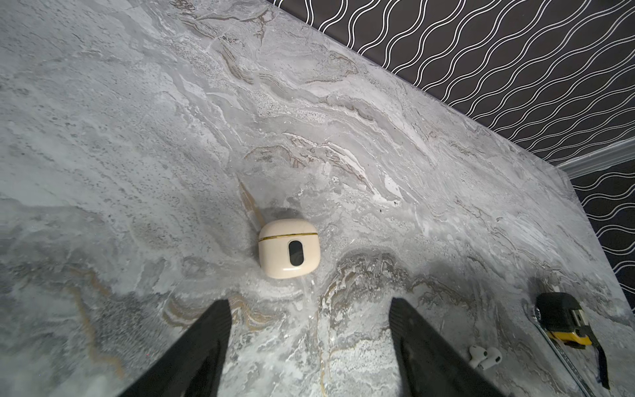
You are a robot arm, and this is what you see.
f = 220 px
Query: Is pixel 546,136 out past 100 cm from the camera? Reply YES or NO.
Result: NO
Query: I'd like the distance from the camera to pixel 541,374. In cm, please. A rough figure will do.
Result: About 29 cm
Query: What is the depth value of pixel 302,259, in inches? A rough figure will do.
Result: About 7 in
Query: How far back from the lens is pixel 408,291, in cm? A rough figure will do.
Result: About 24 cm
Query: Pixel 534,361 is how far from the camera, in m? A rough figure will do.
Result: About 0.29 m
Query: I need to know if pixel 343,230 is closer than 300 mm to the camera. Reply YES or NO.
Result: YES
